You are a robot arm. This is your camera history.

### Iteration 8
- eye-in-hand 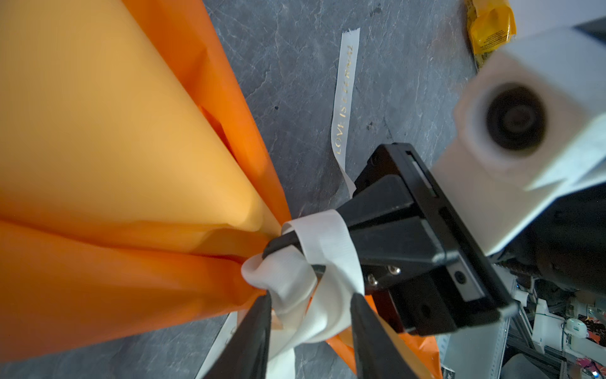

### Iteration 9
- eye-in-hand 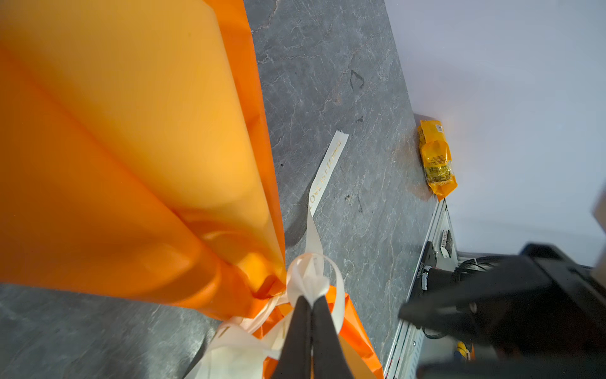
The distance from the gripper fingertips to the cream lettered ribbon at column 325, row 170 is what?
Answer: Around 20.8 centimeters
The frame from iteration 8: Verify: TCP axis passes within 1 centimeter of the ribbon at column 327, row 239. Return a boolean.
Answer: False
